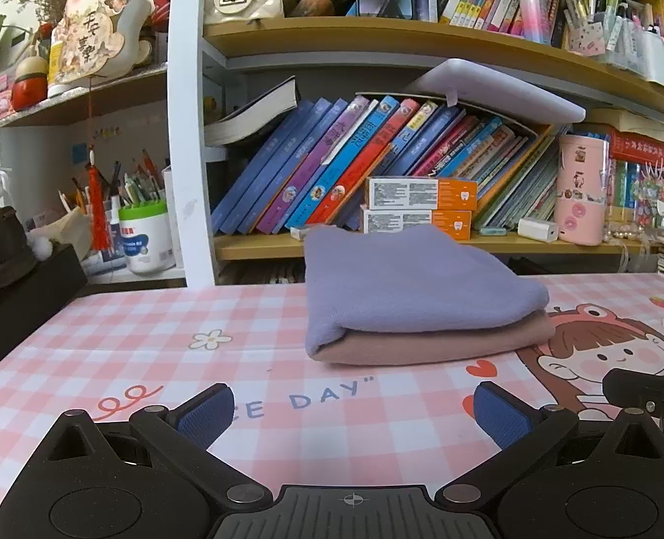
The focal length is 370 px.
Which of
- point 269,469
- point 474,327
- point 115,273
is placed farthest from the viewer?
point 115,273

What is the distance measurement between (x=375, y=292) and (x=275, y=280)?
26.4 centimetres

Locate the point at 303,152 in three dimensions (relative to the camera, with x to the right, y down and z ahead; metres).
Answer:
(-0.040, -0.161, 0.490)

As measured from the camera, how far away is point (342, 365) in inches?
10.68

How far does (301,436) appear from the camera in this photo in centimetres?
19.9

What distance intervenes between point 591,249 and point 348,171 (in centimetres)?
38.7

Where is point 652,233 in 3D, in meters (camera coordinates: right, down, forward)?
(0.546, -0.076, 0.455)

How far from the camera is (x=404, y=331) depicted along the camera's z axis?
0.250 meters

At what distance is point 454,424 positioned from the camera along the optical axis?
20.0cm

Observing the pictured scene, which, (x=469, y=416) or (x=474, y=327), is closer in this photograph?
(x=469, y=416)

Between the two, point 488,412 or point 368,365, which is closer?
point 488,412

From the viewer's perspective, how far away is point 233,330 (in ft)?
1.091

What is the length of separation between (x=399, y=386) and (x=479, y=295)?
0.095 meters

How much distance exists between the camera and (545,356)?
0.859ft

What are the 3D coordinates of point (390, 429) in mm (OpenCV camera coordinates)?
(34, 94, 202)

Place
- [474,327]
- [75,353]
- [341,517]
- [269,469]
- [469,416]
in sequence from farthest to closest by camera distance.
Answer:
[75,353] → [474,327] → [469,416] → [269,469] → [341,517]

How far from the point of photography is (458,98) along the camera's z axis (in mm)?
456

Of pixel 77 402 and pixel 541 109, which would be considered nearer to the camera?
pixel 77 402

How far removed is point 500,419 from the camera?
0.114 m

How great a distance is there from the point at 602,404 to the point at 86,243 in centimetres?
71.8

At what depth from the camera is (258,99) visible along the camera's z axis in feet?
1.391

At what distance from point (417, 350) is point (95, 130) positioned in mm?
790

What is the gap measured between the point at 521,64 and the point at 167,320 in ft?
1.958
